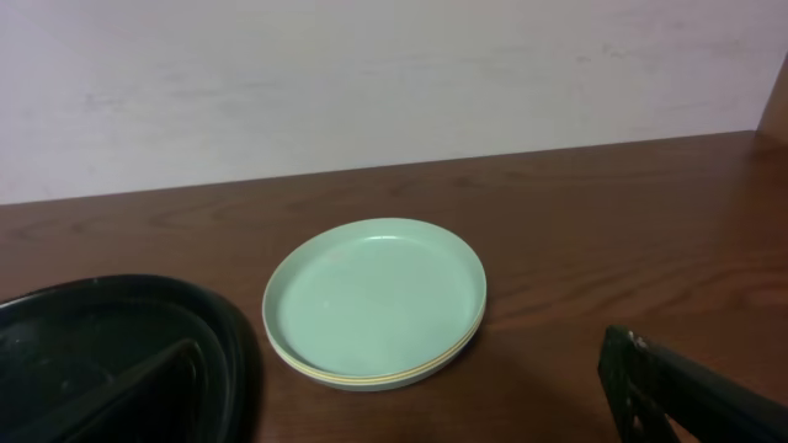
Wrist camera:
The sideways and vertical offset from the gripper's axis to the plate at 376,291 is 1.4 cm to the left and 13.1 cm down.
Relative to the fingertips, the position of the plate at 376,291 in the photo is higher.
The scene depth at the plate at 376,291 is 35.0 cm.
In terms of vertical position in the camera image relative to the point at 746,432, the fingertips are further up.
